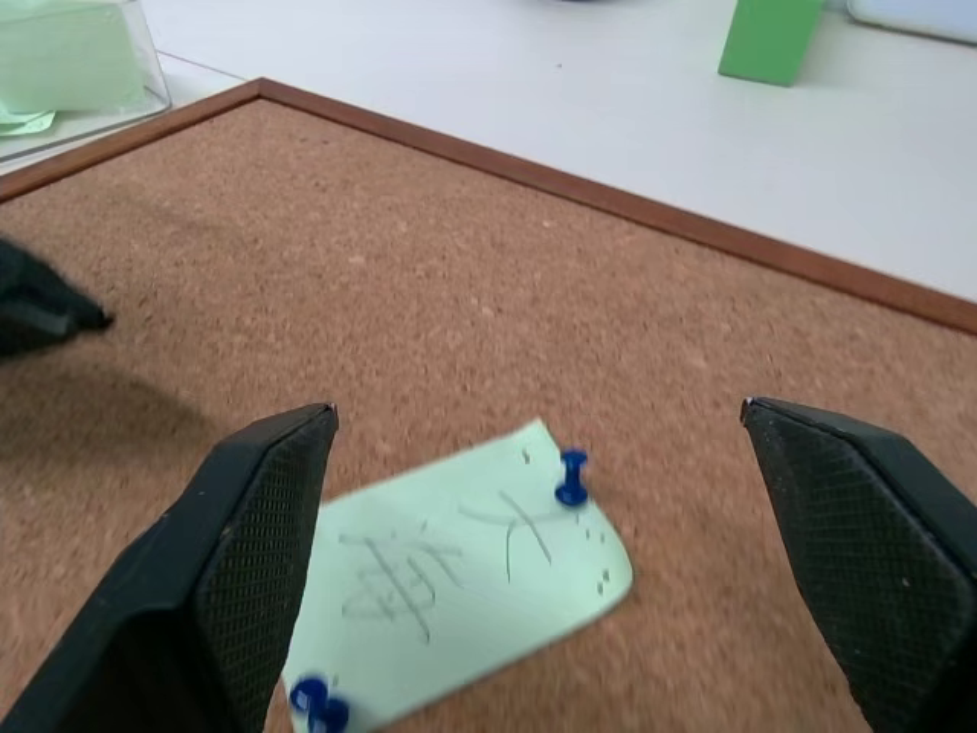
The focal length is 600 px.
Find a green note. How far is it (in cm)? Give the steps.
Location: (771, 31)
Endpoints: (732, 26), (807, 47)
Apparent size = sqrt((807 - 732)^2 + (47 - 26)^2) = 78 px
True size ≈ 4.5 cm
Distance from the camera = focal length * true size / apparent size = 600 * 4.5 / 78 = 34.6 cm
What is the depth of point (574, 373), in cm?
17.3
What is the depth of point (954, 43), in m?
0.414
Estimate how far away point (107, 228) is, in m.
0.223
